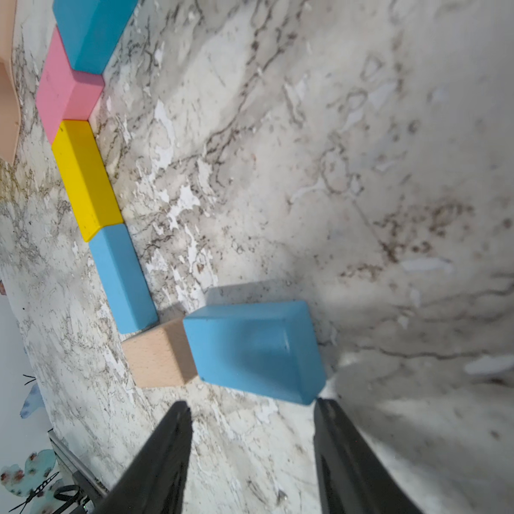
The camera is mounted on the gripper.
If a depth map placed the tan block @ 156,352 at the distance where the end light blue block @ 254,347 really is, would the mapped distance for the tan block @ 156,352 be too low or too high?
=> too low
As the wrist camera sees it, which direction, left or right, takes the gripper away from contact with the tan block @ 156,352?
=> right
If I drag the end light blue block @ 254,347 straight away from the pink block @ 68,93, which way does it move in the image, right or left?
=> right
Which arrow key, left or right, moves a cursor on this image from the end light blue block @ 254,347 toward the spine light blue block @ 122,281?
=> left
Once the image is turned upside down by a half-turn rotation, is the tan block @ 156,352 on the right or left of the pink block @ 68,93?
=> left
